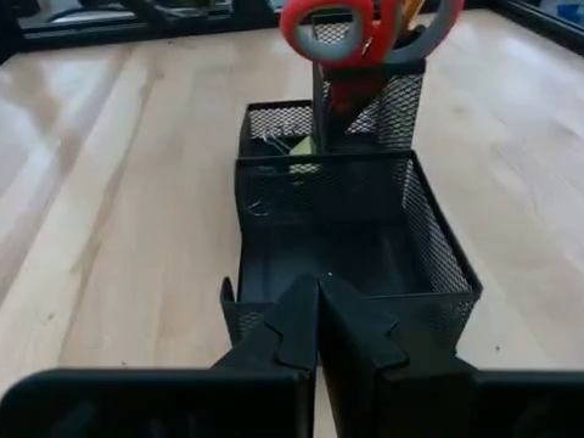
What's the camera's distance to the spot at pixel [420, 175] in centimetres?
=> 22.3
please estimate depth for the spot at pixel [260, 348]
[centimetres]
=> 6.3
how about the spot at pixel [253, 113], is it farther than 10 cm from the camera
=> Yes.
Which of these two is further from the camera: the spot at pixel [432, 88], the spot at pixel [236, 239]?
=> spot at pixel [432, 88]
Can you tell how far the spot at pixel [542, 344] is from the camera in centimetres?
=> 19.2
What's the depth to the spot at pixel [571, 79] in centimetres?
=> 41.3
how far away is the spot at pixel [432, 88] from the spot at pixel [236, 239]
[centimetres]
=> 28.2
